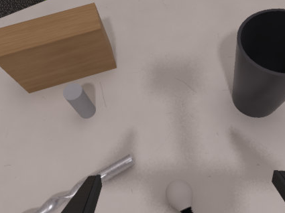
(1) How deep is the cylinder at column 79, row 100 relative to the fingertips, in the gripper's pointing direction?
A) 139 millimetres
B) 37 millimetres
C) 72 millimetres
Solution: A) 139 millimetres
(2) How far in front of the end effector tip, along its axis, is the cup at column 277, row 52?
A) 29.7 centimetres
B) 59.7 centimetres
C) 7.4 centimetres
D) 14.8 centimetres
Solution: D) 14.8 centimetres
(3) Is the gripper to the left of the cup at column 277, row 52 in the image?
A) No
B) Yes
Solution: B) Yes
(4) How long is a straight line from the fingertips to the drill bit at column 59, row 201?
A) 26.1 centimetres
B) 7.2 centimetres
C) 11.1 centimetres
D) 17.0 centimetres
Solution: D) 17.0 centimetres
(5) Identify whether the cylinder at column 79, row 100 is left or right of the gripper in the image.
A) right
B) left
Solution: B) left
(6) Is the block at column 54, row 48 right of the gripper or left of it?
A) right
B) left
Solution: B) left
